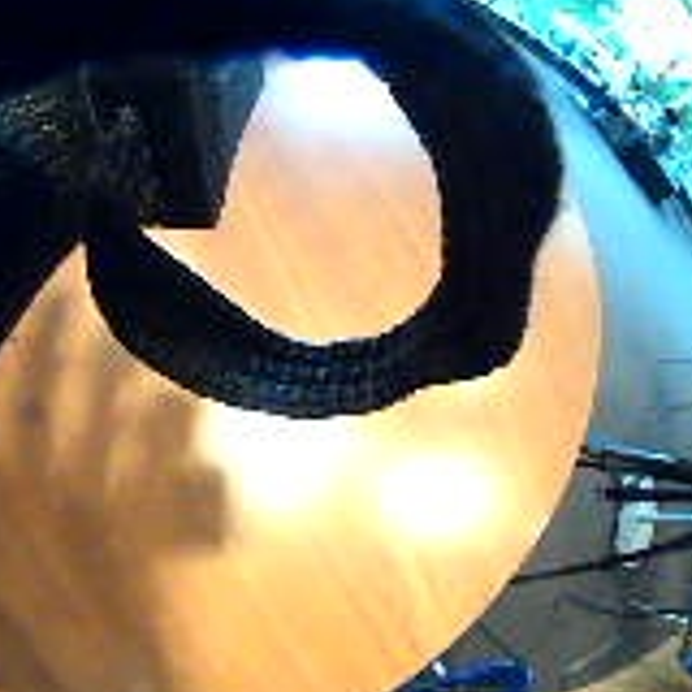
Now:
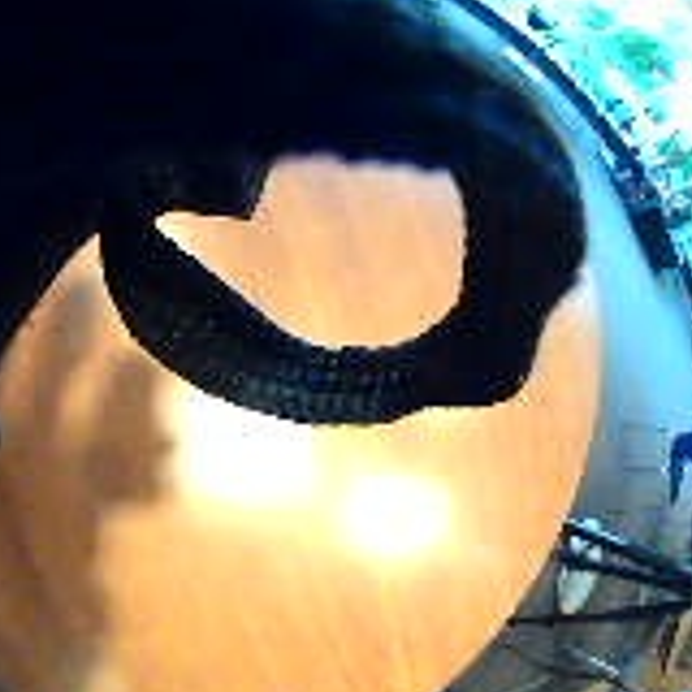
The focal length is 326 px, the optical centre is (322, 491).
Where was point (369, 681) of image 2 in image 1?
[375, 596]
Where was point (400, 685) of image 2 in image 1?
[417, 604]
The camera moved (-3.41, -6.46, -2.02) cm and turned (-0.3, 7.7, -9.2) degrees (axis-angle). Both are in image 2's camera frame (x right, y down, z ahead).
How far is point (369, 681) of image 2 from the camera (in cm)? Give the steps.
In image 1: (375, 596)
Lens distortion: too large to triangulate
Depth ~ 18.9 cm
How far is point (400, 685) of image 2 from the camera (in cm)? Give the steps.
In image 1: (417, 604)
Lens distortion: too large to triangulate
Depth ~ 20.0 cm
